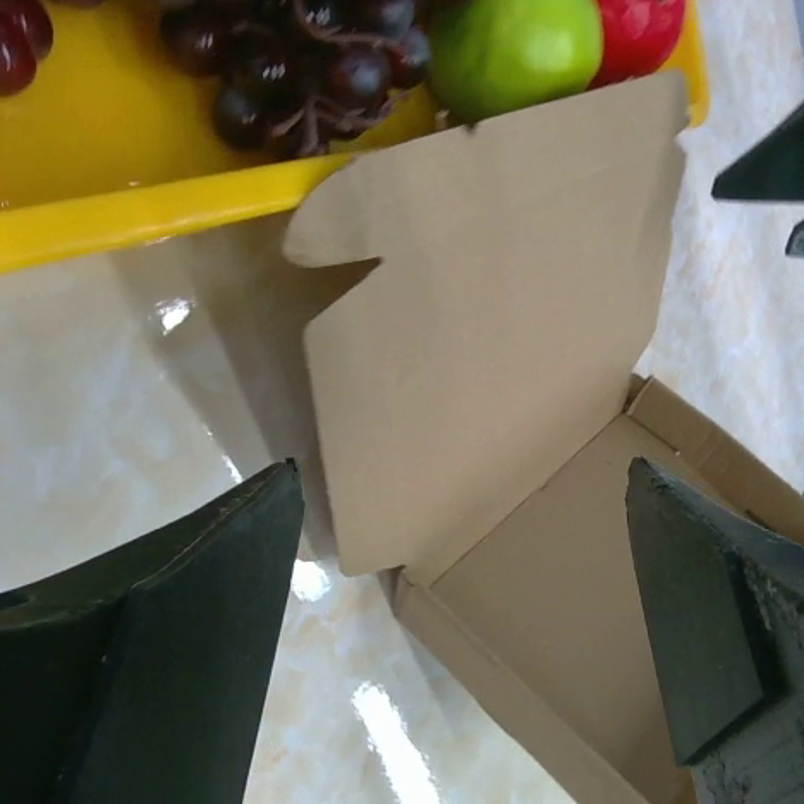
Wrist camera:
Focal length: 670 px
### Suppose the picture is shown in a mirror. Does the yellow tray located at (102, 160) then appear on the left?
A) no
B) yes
A

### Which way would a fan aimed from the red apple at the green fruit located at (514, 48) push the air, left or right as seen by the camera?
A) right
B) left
B

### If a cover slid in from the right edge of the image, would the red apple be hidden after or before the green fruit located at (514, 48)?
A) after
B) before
B

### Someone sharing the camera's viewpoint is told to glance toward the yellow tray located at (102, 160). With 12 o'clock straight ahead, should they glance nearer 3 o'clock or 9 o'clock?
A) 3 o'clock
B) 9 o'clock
B

